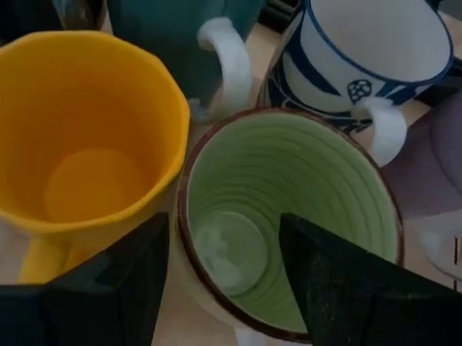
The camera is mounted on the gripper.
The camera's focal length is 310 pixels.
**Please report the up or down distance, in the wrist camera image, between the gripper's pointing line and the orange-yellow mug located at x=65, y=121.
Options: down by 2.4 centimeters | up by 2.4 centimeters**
up by 2.4 centimeters

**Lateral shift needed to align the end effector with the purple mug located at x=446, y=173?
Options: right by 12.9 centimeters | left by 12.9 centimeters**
right by 12.9 centimeters

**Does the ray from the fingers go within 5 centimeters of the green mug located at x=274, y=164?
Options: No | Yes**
Yes

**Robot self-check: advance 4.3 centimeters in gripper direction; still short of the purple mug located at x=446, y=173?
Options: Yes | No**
Yes

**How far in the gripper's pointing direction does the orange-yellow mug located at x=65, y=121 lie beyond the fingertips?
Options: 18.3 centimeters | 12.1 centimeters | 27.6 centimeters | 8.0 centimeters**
8.0 centimeters

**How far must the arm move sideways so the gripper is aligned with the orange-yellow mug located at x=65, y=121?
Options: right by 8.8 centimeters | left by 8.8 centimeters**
left by 8.8 centimeters

